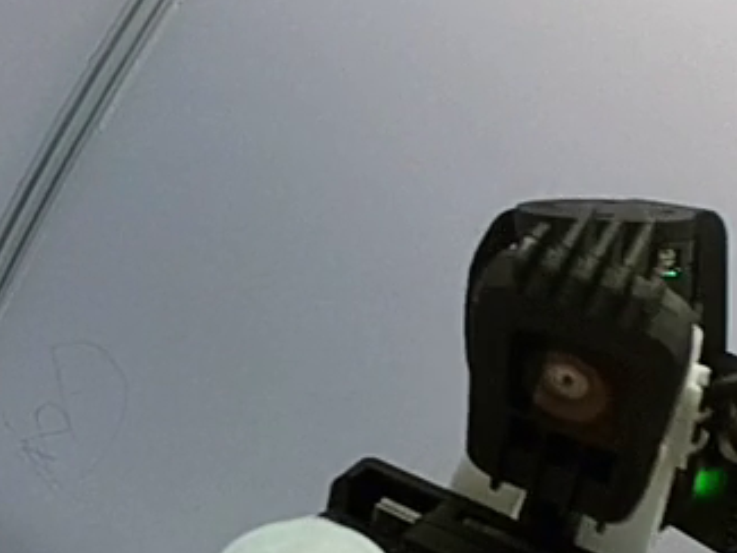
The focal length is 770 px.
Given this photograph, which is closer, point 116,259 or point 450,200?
point 450,200

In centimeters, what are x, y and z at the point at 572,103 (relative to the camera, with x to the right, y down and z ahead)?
(19.0, -16.2, 68.6)

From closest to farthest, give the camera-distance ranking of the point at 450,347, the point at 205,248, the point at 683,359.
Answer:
1. the point at 683,359
2. the point at 450,347
3. the point at 205,248

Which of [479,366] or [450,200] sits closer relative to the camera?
[479,366]

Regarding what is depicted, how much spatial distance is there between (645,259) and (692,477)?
0.515 feet

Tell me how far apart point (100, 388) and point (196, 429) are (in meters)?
0.110

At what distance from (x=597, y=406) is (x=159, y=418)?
63.4 cm

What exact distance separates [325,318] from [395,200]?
0.409 ft

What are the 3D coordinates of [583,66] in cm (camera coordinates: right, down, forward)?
(20.5, -19.9, 69.0)

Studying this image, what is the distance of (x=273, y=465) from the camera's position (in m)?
0.671

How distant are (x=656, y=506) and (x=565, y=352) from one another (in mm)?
63

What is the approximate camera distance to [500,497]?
17.4 cm

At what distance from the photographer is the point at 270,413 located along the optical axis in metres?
0.681

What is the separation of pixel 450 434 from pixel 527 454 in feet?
1.737

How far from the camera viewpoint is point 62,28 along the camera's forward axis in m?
0.696

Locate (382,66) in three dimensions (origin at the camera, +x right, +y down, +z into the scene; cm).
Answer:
(1.5, -20.2, 72.3)

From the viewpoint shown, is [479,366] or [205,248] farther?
[205,248]

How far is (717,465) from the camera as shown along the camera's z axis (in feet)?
0.780

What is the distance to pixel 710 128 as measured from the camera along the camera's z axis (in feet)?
2.169

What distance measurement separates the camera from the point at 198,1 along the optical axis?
0.772 metres

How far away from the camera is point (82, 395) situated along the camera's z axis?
0.715 m

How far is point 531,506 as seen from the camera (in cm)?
16.6

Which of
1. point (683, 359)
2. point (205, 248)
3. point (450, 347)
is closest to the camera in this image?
point (683, 359)
